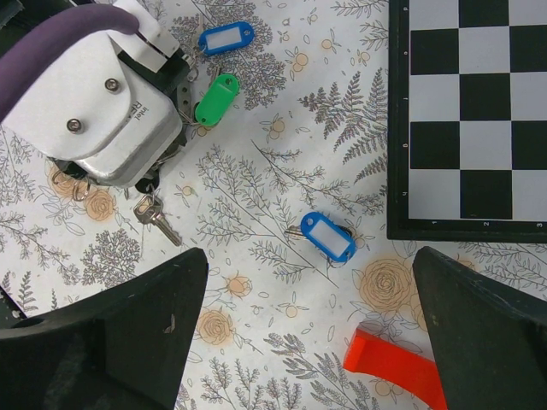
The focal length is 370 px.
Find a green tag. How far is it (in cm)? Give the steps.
Pixel: (214, 106)
Endpoints: (201, 124), (234, 75)
Apparent size = √((234 - 201)² + (124 - 75)²) = 59 px
Actual size ≈ 5.0 cm
Depth = focal length × actual size / apparent size = 370 × 5.0 / 59 = 31.4 cm
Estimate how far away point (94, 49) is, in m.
0.14
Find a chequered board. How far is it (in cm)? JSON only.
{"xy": [536, 155], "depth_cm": 25.8}
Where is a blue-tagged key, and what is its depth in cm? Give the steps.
Pixel: (226, 38)
Endpoints: (198, 45), (253, 30)
Apparent size = √((253 - 198)² + (45 - 30)²) = 57 px
Actual size ≈ 4.9 cm
Depth = focal length × actual size / apparent size = 370 × 4.9 / 57 = 31.8 cm
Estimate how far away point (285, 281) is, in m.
0.29
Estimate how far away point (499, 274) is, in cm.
27.4
